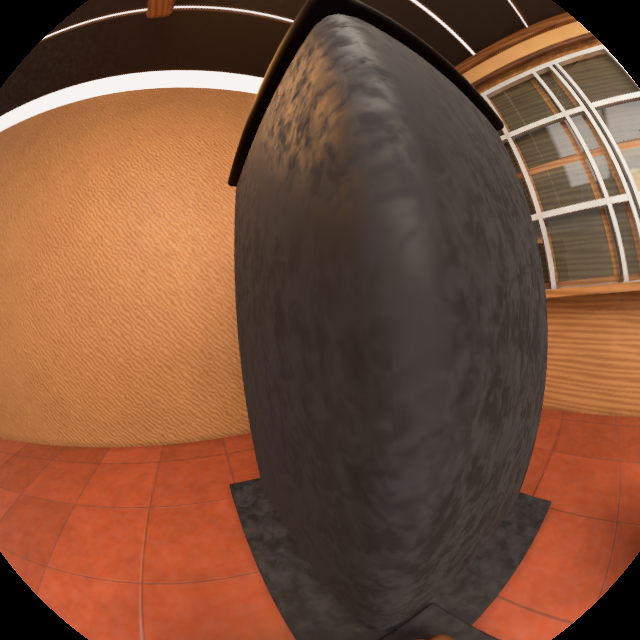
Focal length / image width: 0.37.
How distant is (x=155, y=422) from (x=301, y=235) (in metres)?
1.676

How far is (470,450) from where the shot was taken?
0.614ft

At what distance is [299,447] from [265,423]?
0.236 meters

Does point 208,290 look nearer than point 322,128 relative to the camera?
No

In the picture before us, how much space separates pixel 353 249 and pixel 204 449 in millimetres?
1620

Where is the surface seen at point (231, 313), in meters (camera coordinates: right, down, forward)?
(-0.607, -0.045, 1.557)

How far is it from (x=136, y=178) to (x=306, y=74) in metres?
1.793

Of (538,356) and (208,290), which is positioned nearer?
(538,356)

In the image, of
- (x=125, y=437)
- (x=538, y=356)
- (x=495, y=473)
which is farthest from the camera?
(x=125, y=437)

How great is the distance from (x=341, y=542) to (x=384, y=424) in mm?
251

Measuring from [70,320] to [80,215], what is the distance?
77.2 centimetres

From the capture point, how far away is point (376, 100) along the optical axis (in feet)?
0.542

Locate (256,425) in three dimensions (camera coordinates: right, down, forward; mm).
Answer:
(-198, 329, 675)

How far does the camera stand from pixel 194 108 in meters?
1.349

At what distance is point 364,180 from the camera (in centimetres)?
17.7

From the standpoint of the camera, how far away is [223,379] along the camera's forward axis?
1509 millimetres

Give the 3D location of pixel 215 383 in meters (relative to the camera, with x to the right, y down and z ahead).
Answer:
(-0.714, 0.434, 1.481)

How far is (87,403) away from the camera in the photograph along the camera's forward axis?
3.302 feet

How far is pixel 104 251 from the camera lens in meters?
1.114

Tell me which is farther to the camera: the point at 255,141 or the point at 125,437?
the point at 125,437

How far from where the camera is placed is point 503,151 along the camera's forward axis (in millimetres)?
392

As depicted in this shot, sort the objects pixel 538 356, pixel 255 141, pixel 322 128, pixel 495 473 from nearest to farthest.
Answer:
pixel 322 128
pixel 495 473
pixel 538 356
pixel 255 141

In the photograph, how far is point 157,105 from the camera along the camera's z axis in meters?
1.169
